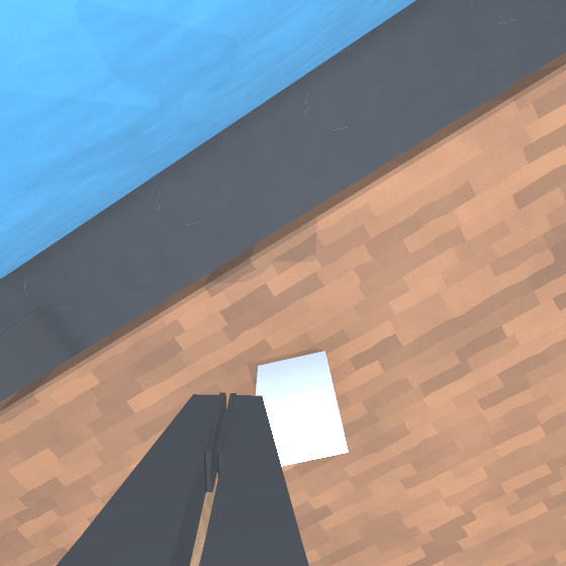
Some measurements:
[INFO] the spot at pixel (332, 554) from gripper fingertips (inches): 8.7
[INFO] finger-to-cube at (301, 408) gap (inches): 4.1
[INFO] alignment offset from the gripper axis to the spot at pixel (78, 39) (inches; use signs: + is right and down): [-2.4, -3.9]
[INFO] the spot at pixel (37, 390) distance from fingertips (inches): 7.1
